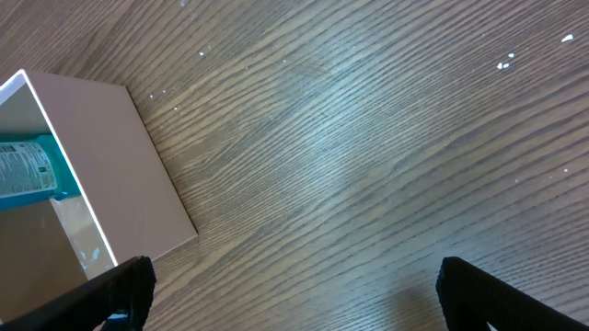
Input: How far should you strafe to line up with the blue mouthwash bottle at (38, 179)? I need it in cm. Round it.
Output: 26 to the left
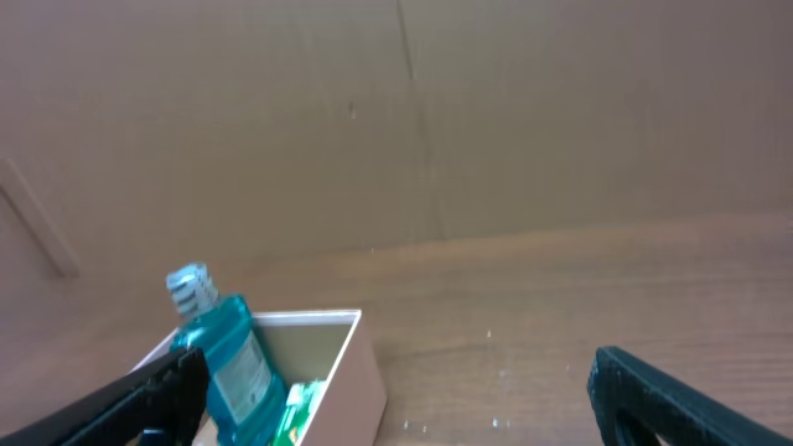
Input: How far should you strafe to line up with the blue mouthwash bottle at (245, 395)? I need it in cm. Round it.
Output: 13 to the left
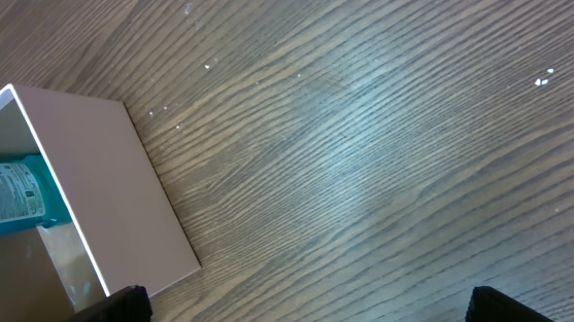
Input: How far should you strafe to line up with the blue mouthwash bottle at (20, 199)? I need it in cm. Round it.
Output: 26 to the left
